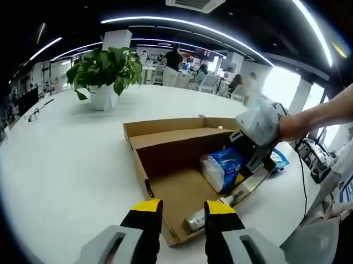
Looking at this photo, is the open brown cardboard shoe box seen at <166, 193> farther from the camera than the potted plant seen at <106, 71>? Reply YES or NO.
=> NO
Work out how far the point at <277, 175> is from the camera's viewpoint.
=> Estimated at 30.8 centimeters.
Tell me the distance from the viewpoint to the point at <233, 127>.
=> The camera is 34.0 centimeters from the point at <233, 127>.
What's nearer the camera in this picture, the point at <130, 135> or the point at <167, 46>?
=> Should be the point at <130, 135>.
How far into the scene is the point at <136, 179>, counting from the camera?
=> Close to 23.7 centimeters.
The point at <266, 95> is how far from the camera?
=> Roughly 360.7 centimeters from the viewpoint.
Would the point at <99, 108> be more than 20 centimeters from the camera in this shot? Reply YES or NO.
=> YES
